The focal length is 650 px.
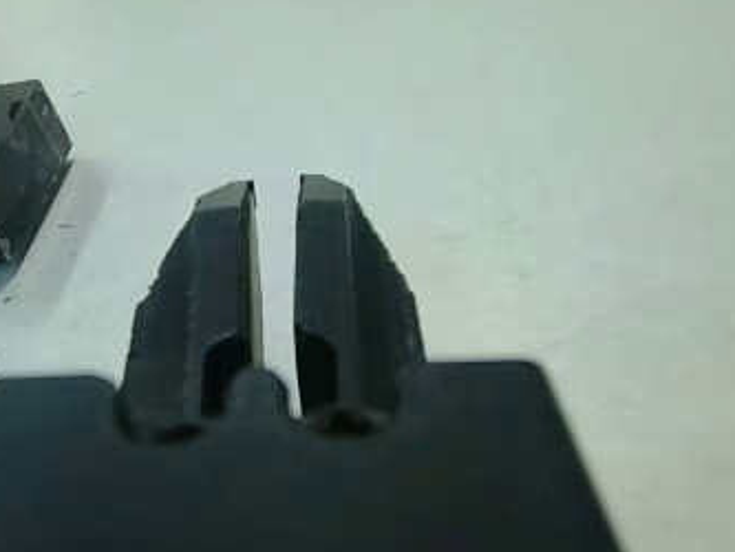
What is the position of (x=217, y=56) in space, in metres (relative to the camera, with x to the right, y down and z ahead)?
(-0.056, -0.082, 0.235)

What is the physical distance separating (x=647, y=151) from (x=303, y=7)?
144 mm

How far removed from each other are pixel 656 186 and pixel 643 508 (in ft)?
0.265

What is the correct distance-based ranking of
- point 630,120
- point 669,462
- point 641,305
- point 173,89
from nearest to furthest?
point 669,462, point 641,305, point 630,120, point 173,89

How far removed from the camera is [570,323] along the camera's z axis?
14.1 cm

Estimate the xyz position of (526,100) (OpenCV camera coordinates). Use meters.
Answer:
(0.046, -0.051, 0.194)

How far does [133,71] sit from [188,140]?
0.191 feet

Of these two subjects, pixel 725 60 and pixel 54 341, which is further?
pixel 725 60

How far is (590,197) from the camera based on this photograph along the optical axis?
165mm

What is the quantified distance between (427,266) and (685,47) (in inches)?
4.47

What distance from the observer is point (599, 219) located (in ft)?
0.525

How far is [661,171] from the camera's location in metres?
0.169

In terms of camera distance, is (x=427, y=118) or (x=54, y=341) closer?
(x=54, y=341)

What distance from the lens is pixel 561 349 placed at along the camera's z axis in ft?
0.449

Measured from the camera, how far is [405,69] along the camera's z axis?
21.3cm

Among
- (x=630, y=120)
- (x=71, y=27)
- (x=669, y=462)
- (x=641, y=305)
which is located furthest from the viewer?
(x=71, y=27)

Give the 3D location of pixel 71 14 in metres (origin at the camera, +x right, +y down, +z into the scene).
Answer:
(-0.136, -0.121, 0.279)

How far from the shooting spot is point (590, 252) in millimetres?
153

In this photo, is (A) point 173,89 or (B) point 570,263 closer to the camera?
(B) point 570,263

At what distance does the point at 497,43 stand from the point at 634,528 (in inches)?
6.12

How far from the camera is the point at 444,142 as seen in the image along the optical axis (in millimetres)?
185

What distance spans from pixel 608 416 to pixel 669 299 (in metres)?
0.032

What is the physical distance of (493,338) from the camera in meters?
0.140
